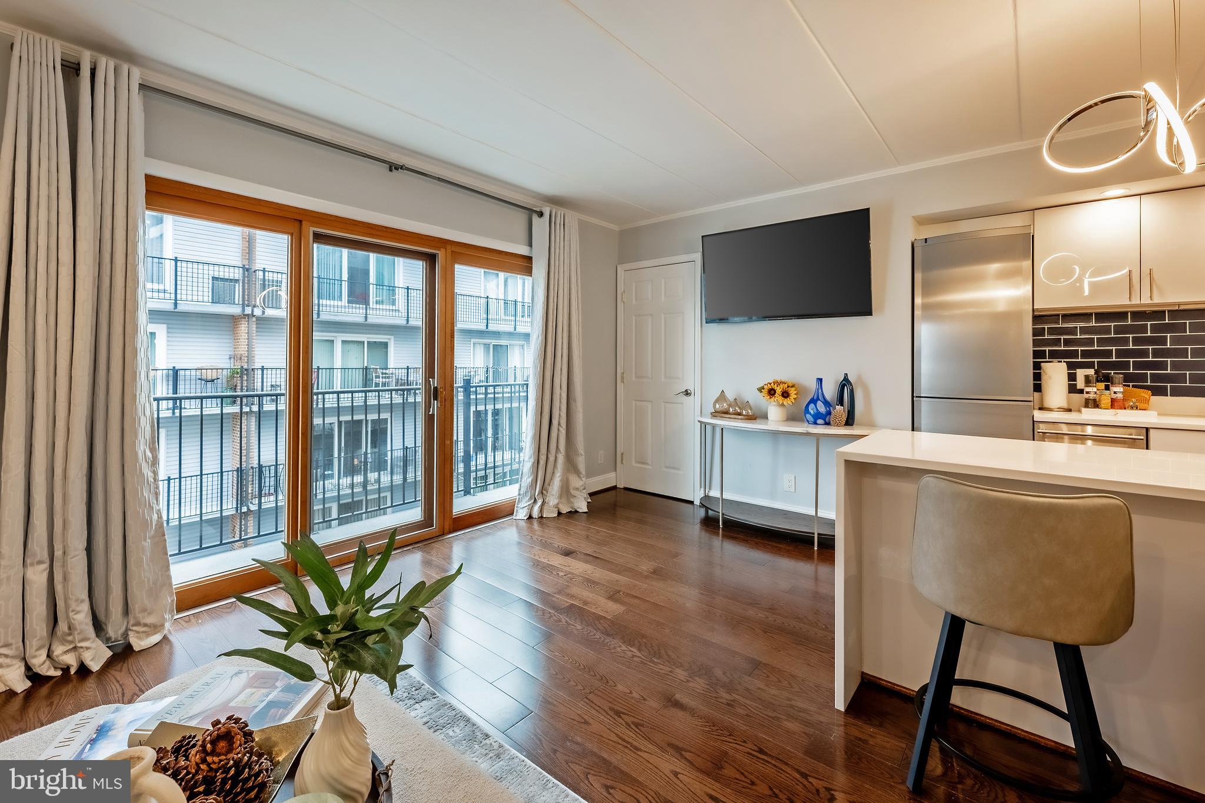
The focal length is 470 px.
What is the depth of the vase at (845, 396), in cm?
320.0
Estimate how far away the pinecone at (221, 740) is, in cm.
75.5
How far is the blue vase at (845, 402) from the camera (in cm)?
320.0
